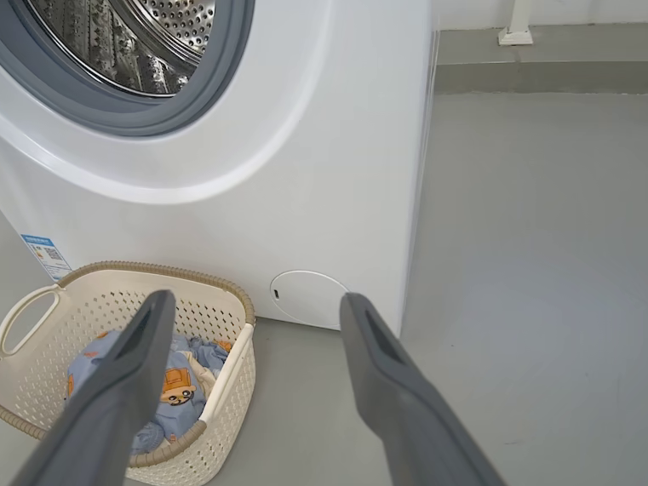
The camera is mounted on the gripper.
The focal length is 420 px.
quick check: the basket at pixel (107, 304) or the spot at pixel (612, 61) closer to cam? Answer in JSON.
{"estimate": "basket at pixel (107, 304)"}
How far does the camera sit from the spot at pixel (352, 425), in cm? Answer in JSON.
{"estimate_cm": 47.9}
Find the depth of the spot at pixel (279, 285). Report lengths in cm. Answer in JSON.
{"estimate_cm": 50.8}
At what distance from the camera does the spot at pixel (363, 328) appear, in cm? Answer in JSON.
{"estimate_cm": 9.2}
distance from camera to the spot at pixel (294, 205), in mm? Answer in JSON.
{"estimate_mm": 413}
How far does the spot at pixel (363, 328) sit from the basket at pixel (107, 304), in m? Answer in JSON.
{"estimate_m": 0.535}
